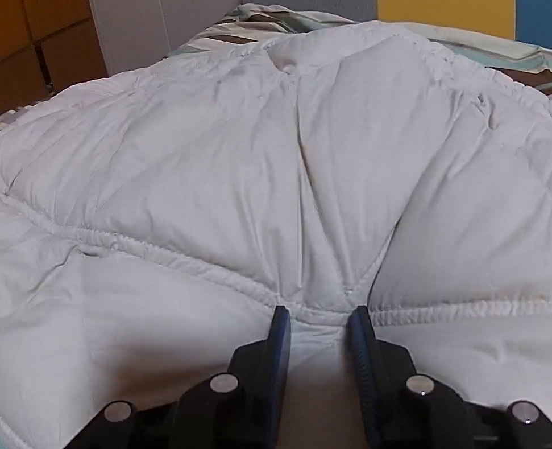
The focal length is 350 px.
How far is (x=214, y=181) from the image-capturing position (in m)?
0.128

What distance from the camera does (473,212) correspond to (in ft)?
0.366

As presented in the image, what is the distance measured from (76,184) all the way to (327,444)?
0.471ft

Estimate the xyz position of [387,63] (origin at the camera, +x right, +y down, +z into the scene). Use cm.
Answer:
(5.3, -8.1, 15.4)

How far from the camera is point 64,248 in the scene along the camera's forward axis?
13.2 cm

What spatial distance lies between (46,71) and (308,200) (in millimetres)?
1582

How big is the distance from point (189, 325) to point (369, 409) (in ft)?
0.214

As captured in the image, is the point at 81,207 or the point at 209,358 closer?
the point at 209,358

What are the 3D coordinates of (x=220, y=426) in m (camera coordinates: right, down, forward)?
(-0.012, 0.041, 0.062)

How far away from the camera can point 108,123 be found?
0.167 m

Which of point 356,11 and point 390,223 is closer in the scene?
point 390,223

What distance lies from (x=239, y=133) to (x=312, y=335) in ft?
0.280

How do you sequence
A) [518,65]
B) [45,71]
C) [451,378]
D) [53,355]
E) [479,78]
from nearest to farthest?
[451,378]
[53,355]
[479,78]
[518,65]
[45,71]

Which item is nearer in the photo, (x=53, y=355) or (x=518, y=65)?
(x=53, y=355)

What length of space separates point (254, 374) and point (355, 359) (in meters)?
0.030

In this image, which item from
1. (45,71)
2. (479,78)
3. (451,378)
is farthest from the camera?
(45,71)

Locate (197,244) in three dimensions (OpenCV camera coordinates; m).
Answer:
(-0.028, 0.007, 0.122)

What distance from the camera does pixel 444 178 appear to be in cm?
12.0

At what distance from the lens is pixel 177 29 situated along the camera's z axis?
51.18 inches

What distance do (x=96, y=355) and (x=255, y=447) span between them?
8.0 cm

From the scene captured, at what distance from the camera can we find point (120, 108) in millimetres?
180

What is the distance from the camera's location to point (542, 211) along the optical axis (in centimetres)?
10.8

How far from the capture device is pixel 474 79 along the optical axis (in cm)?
16.6
